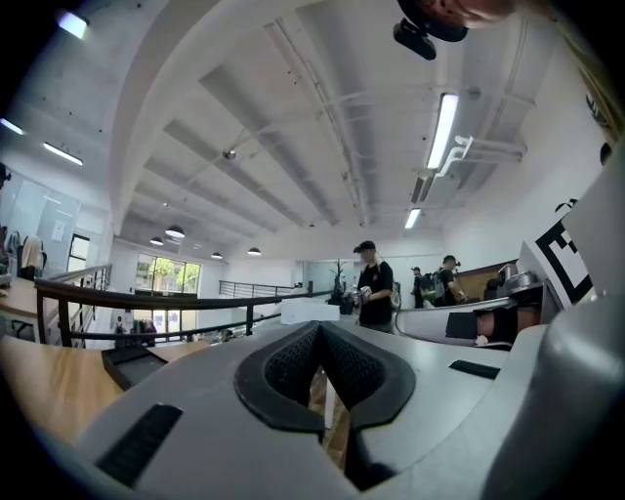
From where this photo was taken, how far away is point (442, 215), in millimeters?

Approximately 4115 millimeters

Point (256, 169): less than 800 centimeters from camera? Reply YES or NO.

YES

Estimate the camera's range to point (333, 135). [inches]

Approximately 79.3 inches

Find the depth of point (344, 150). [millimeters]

Approximately 2346 millimeters

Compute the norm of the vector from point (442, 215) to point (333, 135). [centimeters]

Approximately 464.7 centimeters

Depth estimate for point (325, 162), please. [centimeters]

Approximately 302.5 centimeters

